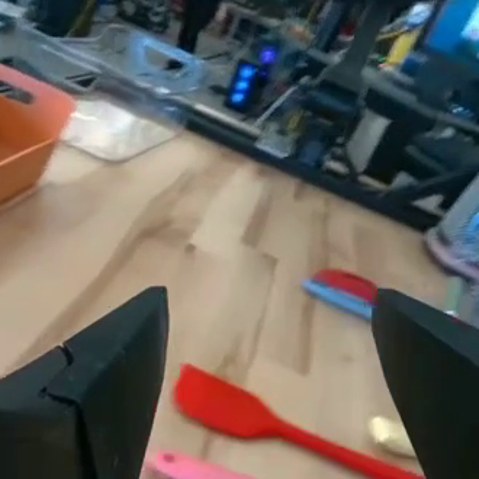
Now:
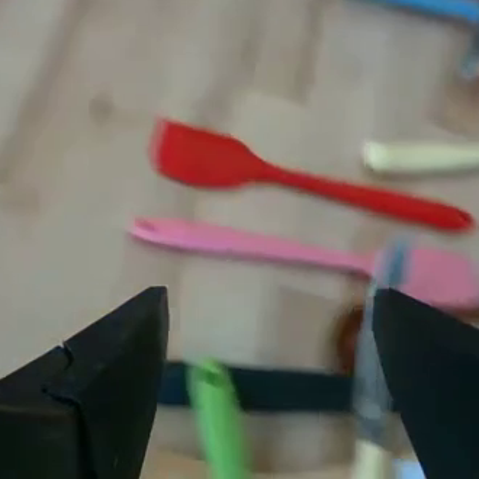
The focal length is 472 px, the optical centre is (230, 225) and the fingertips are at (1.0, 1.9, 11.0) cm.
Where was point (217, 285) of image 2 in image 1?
out of view
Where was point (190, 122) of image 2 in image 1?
[209, 371]
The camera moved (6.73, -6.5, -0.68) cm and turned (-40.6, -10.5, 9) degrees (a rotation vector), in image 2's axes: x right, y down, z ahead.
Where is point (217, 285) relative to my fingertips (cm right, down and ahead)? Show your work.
Match in image 1: out of view, so can't triangulate
Estimated depth ≈ 26.8 cm
Right of the camera = (x - centre x) · depth / focal length = (217 - 230) · 26.8 / 472 = -0.7 cm
Down from the camera = (y - centre y) · depth / focal length = (285 - 225) · 26.8 / 472 = 3.4 cm
Offset = (right, down, depth) - fingertips = (-0.7, 3.4, 26.8) - (1.0, 1.9, 11.0) = (-1.7, 1.5, 15.8) cm
Would closing now pinch that exact spot? no
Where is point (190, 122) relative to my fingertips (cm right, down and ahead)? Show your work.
Match in image 1: (209, 371)
Lens distortion: small
Without the rotation = (209, 371) rotated by (40.6, 10.5, -9) degrees = (296, 15)
Parallax in y = 15 - 122 = -107 px
Pixels from centre = 15 - 225 = -210 px
Depth = (focal length · move down - pixels from centre · move ahead) / parallax = (472 · (-6.5) - (-210) · (-0.68)) / (-107) = (-3068 - 142.8) / (-107) = -3210.8 / (-107) = 30.0 cm
Right of the camera = (x - centre x) · depth / focal length = (190 - 230) · 30.0 / 472 = -2.5 cm
Down from the camera = (y - centre y) · depth / focal length = (122 - 225) · 30.0 / 472 = -6.5 cm
Offset = (right, down, depth) - fingertips = (-2.5, -6.5, 30.0) - (1.0, 1.9, 11.0) = (-3.5, -8.4, 19.0) cm
Would closing now pinch that exact spot? no
